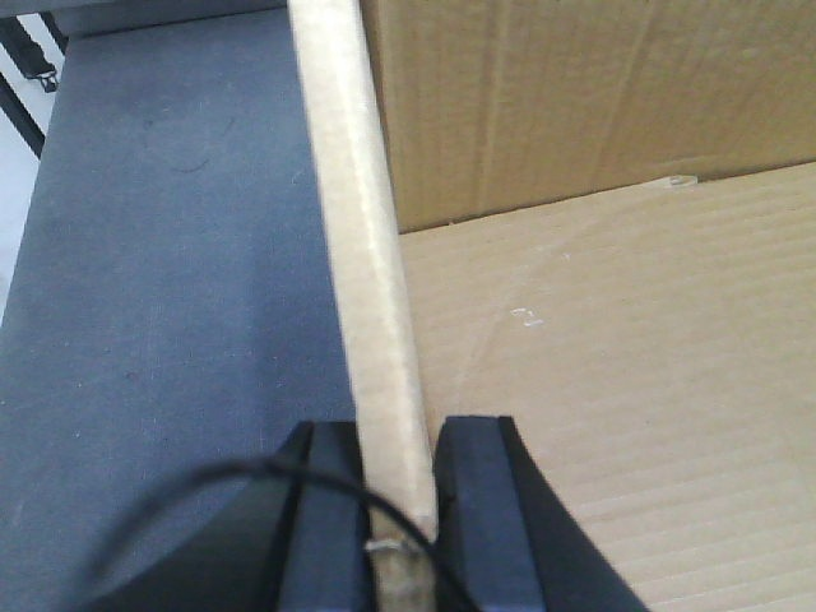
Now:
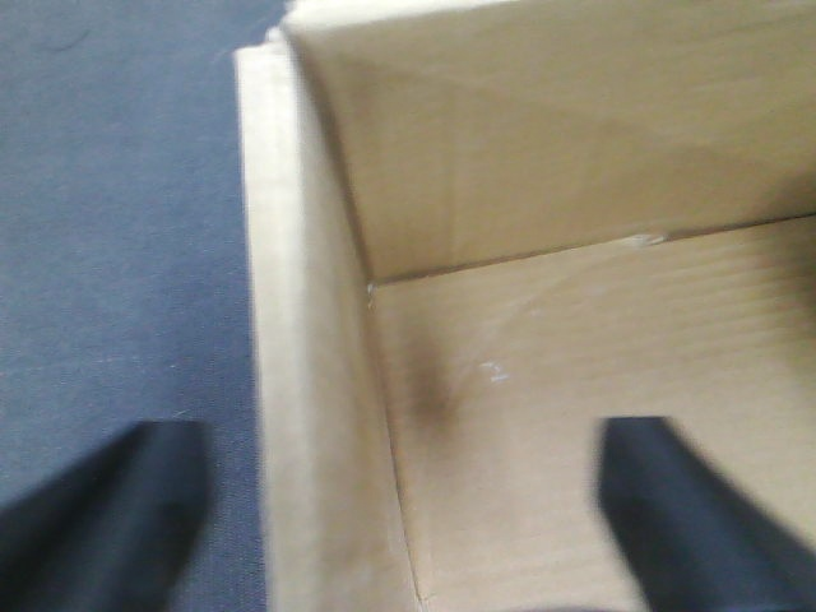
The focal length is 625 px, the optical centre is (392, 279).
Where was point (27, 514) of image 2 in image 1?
on the gripper
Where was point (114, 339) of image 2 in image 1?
[235, 348]
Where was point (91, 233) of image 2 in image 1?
[216, 284]
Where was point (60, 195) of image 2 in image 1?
[194, 261]
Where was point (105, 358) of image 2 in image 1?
[230, 360]
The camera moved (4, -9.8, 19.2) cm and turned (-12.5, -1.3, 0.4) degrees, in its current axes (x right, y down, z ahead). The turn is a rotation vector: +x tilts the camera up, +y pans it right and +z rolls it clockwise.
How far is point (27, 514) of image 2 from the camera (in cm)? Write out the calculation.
Match in image 1: it moves with the camera, so can't triangulate
Depth by eye ≈ 8.0 cm
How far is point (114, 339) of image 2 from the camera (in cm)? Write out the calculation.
Match in image 1: (235, 348)
Lens distortion: small
Corrected for the turn = (235, 348) rotated by (12.5, 1.3, -0.4) degrees = (250, 212)
Shift in x = 250 − 114 = 136 px
Pixels from centre = 250 − 392 = -142 px
Depth = (focal length × move right − pixels from centre × move ahead) ÷ shift = (625 × 4 − (-142) × 19.2) ÷ 136 = (2500 − (-2726.4)) ÷ 136 = 5226.4 ÷ 136 = 38.4 cm
